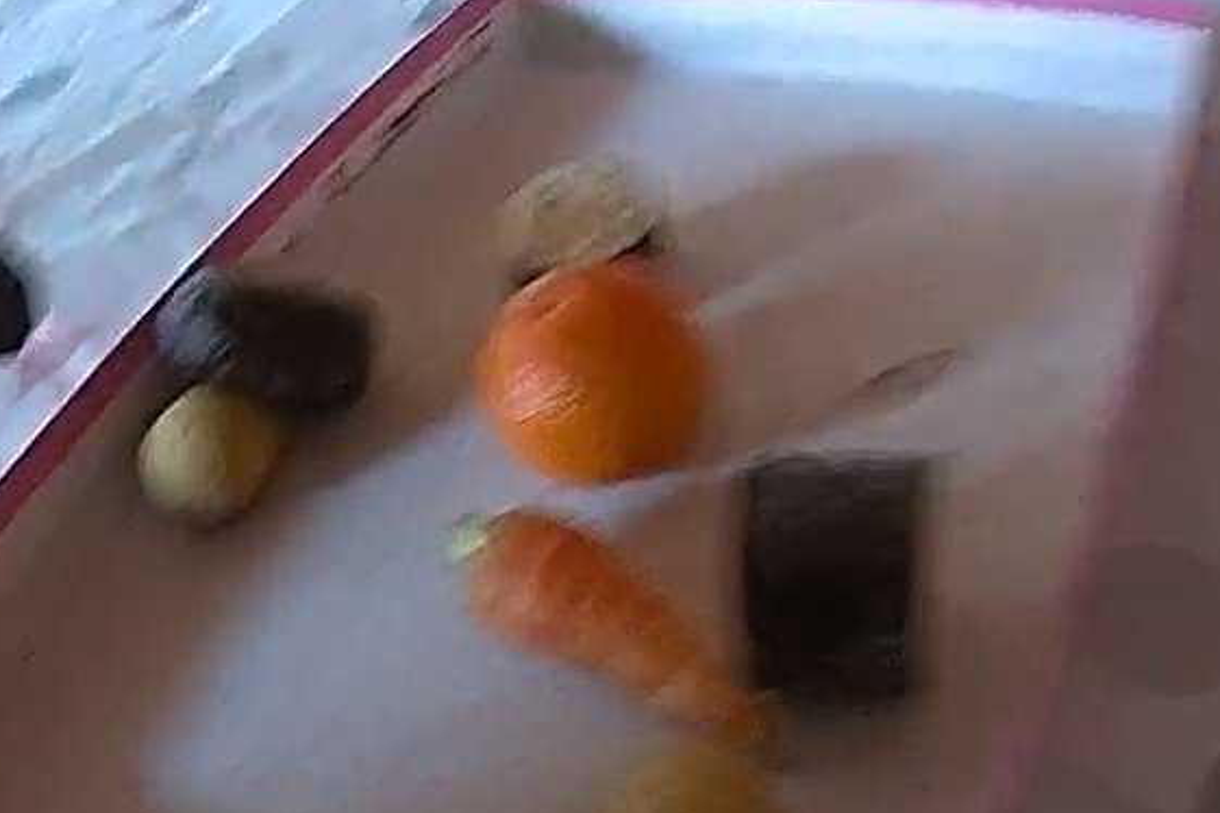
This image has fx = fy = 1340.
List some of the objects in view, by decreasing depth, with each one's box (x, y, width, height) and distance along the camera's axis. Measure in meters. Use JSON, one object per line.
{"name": "yellow potato", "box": [137, 385, 146, 143], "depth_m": 0.239}
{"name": "small orange fruit", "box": [474, 261, 235, 224], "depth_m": 0.216}
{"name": "orange carrot", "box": [455, 509, 319, 243], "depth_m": 0.204}

